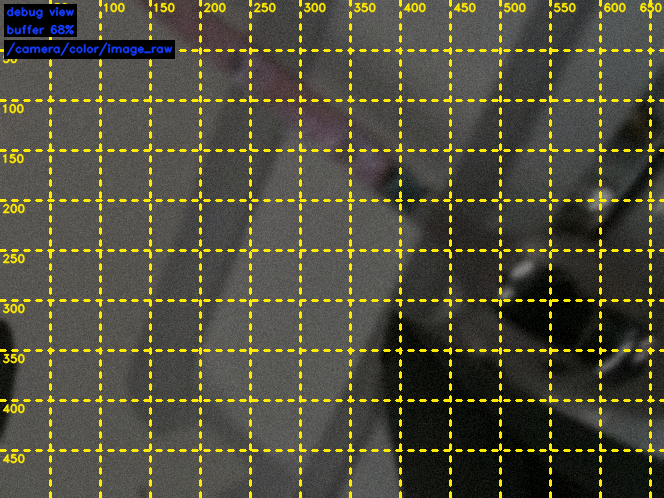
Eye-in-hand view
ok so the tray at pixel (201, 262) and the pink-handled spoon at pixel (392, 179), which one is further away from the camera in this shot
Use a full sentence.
Checking the tray at pixel (201, 262) against the pink-handled spoon at pixel (392, 179), the farther from the camera turns out to be the tray.
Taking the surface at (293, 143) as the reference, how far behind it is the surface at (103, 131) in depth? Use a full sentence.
With the surface at (293, 143) set to zero depth, the surface at (103, 131) sits at 5.7 centimetres.
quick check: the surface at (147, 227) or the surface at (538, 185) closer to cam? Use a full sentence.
From the camera's viewpoint, the closer of the surface at (147, 227) and the surface at (538, 185) is the surface at (538, 185).
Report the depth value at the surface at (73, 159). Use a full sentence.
The surface at (73, 159) appears at a camera distance of 35.2 centimetres.
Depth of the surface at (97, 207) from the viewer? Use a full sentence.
The surface at (97, 207) is at a depth of 34.5 centimetres.
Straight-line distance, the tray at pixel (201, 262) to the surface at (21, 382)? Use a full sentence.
The estimated distance from the surface at (21, 382) to the tray at pixel (201, 262) is 16.6 centimetres.
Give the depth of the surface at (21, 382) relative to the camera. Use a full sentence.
Measured from the camera, the surface at (21, 382) is 39.2 centimetres away.
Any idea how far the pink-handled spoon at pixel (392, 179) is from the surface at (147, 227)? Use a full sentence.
The straight-line distance between the pink-handled spoon at pixel (392, 179) and the surface at (147, 227) is 13.7 centimetres.
